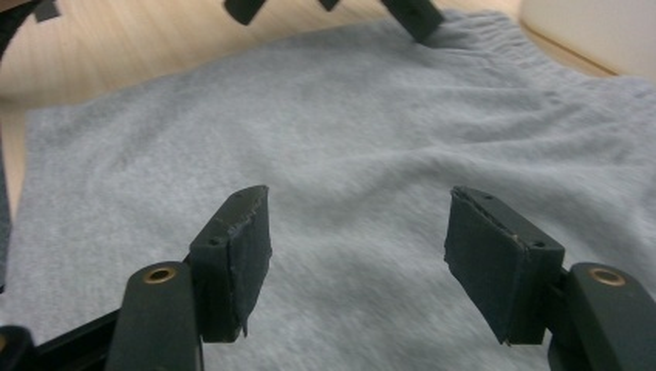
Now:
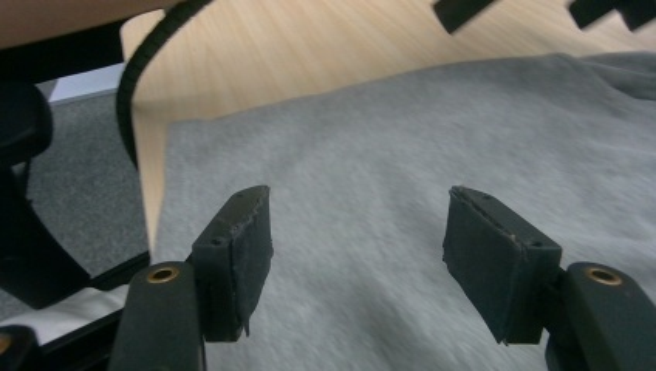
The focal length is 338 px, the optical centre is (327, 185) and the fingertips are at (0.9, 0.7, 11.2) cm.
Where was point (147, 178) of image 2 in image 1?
[9, 164]
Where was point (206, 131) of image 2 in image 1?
[67, 114]
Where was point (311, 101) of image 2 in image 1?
[172, 78]
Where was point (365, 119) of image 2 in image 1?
[222, 90]
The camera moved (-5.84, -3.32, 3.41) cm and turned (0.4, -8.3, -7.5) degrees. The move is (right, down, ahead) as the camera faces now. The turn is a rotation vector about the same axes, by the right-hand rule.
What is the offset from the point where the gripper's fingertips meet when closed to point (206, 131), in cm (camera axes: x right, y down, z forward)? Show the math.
Same point in image 1: (67, 114)
Lens distortion: small
Without the rotation = (67, 114) rotated by (-0.4, 8.3, 7.5) degrees = (148, 95)
Disparity in x = 148 - 206 = -58 px
Pixels from centre = 148 - 327 = -179 px
Depth = (focal length * move right - pixels from centre * move ahead) / disparity = (338 * (-5.84) - (-179) * 3.41) / (-58) = (-1973.92 - (-610.39)) / (-58) = -1363.53 / (-58) = 23.5 cm
Right of the camera = (x - centre x) * depth / focal length = (206 - 327) * 23.5 / 338 = -8.4 cm
Down from the camera = (y - centre y) * depth / focal length = (131 - 185) * 23.5 / 338 = -3.8 cm
From the fingertips = (right, down, depth) - fingertips = (-8.4, -3.8, 23.5) - (0.9, 0.7, 11.2) = (-9.3, -4.5, 12.3) cm
If I closed now, would that point be between the fingertips? no
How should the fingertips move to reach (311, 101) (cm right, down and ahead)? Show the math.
Same point in image 1: (172, 78)
Lens distortion: small
Without the rotation = (172, 78) rotated by (-0.4, 8.3, 7.5) degrees = (242, 71)
Disparity in x = 242 - 311 = -69 px
Pixels from centre = 242 - 327 = -85 px
Depth = (focal length * move right - pixels from centre * move ahead) / disparity = (338 * (-5.84) - (-85) * 3.41) / (-69) = (-1973.92 - (-289.85)) / (-69) = -1684.07 / (-69) = 24.4 cm
Right of the camera = (x - centre x) * depth / focal length = (311 - 327) * 24.4 / 338 = -1.2 cm
Down from the camera = (y - centre y) * depth / focal length = (101 - 185) * 24.4 / 338 = -6.1 cm
From the fingertips = (right, down, depth) - fingertips = (-1.2, -6.1, 24.4) - (0.9, 0.7, 11.2) = (-2.1, -6.8, 13.2) cm
If I closed now, would that point be between the fingertips? no
